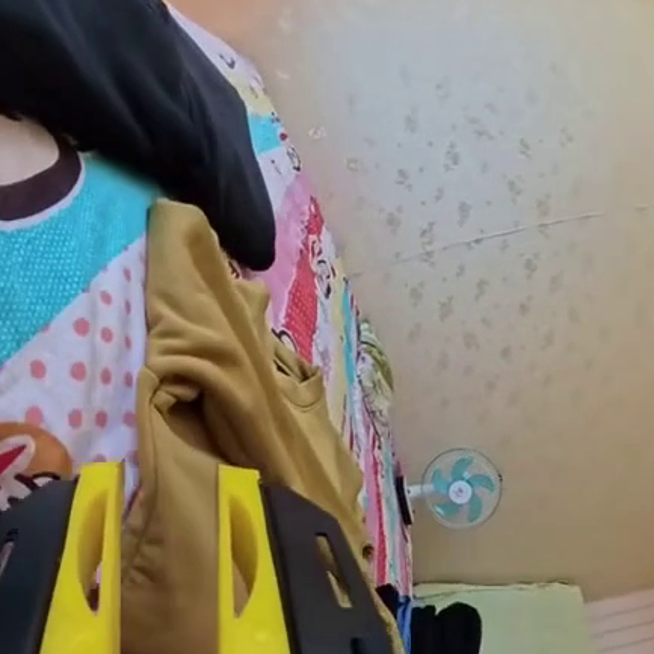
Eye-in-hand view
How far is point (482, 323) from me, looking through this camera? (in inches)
about 79.1 inches
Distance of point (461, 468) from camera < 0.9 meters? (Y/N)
N
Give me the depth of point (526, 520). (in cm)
about 234.3 centimeters
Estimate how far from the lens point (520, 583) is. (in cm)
about 247.9 centimeters
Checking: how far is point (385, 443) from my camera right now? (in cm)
about 188.4 centimeters
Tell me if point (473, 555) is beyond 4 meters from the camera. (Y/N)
N
